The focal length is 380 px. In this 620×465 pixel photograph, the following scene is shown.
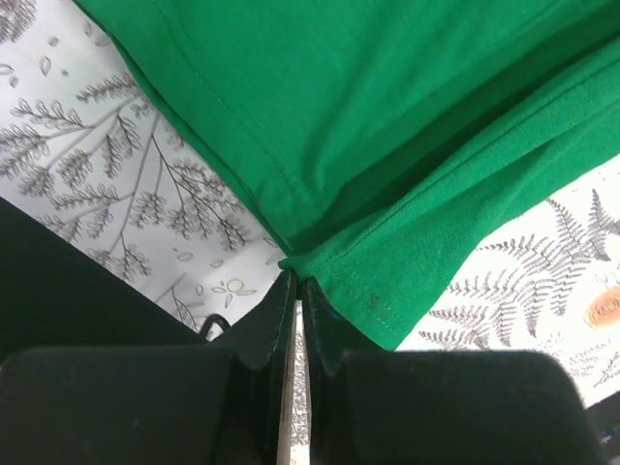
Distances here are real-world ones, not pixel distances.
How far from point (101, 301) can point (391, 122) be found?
132 millimetres

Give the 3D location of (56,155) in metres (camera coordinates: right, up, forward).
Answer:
(-0.096, 0.032, 0.147)

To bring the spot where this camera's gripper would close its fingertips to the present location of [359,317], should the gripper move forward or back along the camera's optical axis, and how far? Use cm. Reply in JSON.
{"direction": "forward", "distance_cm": 4.0}

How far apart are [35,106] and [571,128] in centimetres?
21.8

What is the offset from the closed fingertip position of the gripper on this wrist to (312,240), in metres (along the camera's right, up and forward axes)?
(0.006, 0.016, 0.029)

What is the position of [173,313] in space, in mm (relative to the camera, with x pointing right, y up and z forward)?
(-66, -40, 195)

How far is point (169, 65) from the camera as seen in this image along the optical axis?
5.30 inches

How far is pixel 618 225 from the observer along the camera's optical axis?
0.217 meters

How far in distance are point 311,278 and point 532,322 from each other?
190mm

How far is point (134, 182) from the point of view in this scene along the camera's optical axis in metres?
0.158

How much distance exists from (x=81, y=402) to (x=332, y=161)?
0.475ft

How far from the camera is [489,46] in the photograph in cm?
15.3

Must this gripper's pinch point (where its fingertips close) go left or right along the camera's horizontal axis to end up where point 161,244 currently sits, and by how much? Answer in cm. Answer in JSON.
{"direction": "left", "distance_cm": 6.3}

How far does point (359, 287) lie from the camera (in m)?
0.183

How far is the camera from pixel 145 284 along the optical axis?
7.23 inches

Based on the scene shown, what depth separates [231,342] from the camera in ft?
0.265

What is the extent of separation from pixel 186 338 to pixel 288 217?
6.7cm

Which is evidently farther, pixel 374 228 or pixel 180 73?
pixel 374 228

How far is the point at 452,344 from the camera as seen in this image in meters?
0.245

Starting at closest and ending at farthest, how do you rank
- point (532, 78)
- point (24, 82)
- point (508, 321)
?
point (24, 82) → point (532, 78) → point (508, 321)

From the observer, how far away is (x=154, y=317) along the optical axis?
14.1 cm

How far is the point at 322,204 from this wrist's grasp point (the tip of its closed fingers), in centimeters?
4.1

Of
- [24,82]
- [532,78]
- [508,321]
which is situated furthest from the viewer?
[508,321]

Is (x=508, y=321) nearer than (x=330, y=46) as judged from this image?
No

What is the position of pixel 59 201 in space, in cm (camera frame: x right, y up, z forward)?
(-10.1, 1.4, 15.6)

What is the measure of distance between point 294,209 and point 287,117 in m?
0.041

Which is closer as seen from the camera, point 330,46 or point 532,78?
point 330,46
